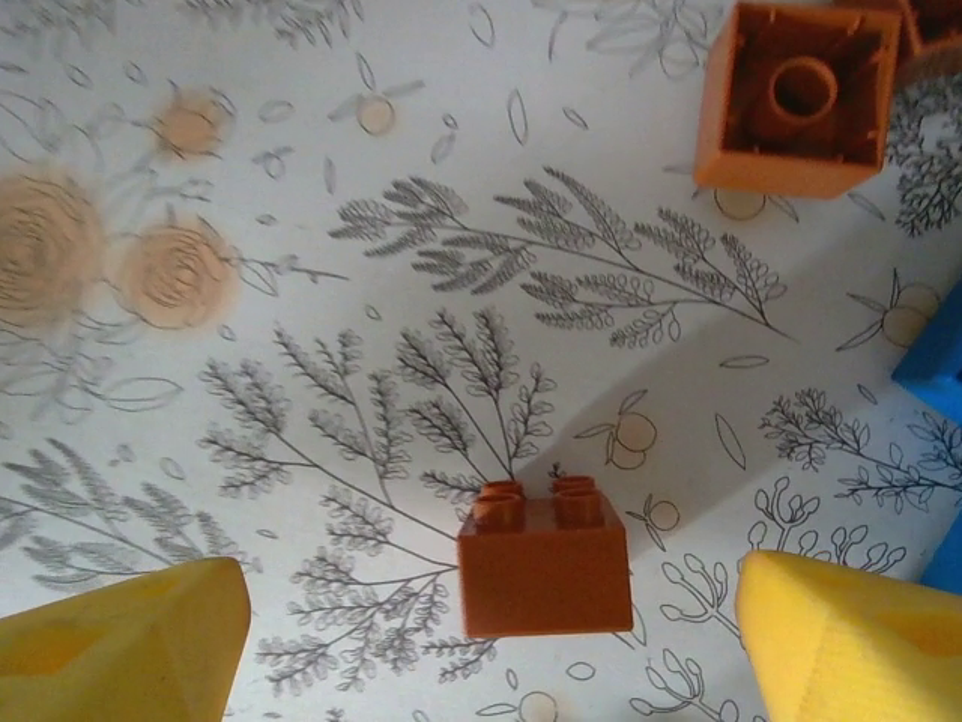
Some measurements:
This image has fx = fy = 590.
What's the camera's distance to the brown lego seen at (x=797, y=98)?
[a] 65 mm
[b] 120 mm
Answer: b
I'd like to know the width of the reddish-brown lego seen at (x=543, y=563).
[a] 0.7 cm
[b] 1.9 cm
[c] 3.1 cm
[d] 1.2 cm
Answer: c
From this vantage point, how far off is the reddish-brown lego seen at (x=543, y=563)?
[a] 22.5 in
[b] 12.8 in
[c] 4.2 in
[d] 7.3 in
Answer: c
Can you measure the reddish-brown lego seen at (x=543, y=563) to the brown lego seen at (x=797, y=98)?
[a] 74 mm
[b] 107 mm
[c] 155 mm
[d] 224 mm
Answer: b
